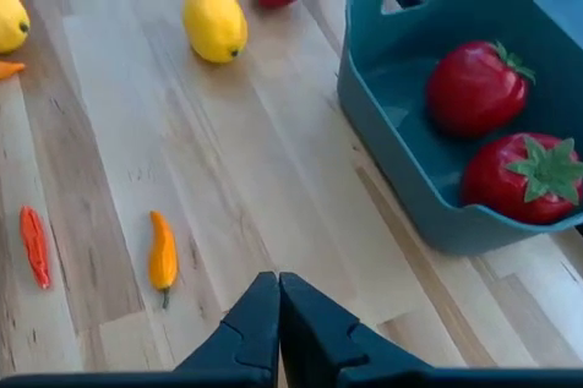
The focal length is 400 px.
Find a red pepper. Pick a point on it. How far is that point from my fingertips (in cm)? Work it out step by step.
Where the fingertips would meet: pixel (284, 288), depth ≈ 10.9 cm
Red pepper: pixel (34, 246), depth ≈ 25.2 cm
Forward = object depth − fingertip depth = 25.2 − 10.9 = 14.3 cm
Right of the fingertips ≈ -14.5 cm
Down from the fingertips ≈ -0.2 cm
Distance = √(forward² + right² + down²) = √(14.3² + (-14.5)² + (-0.2)²) = 20.4 cm
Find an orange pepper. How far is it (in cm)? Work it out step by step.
Location: (163, 256)
Edge pixels: (163, 216), (163, 307)
Size in the image = 307 − 216 = 91 px
Real size ≈ 6.1 cm
Distance from the camera = focal length × real size ÷ size in the image = 400 × 6.1 ÷ 91 = 26.8 cm
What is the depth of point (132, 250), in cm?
26.5
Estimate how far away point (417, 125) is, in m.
0.33
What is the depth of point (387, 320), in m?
0.26
